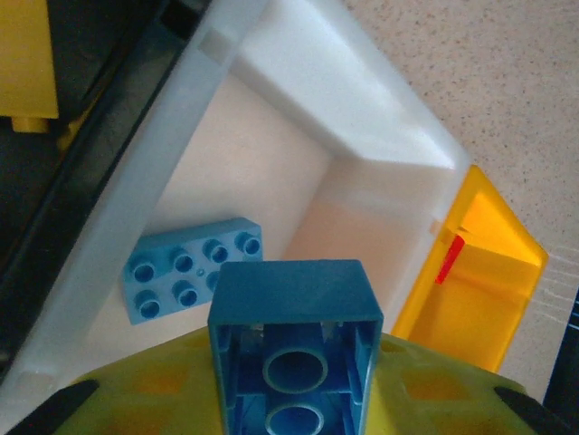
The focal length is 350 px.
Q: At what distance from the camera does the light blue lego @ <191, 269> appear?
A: Approximately 15.1 cm.
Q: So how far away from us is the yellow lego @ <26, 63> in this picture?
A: Close to 9.9 cm.
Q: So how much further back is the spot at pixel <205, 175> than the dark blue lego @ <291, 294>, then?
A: 9.6 cm farther.
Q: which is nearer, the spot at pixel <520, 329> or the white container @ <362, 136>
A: Pretty sure it's the white container @ <362, 136>.
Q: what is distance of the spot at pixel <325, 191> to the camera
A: I'd say 19.9 cm.
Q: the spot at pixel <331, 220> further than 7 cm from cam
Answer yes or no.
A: yes
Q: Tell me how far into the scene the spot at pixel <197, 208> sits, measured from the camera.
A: Its depth is about 16.8 cm.
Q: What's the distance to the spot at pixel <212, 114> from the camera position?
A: Close to 16.2 cm.
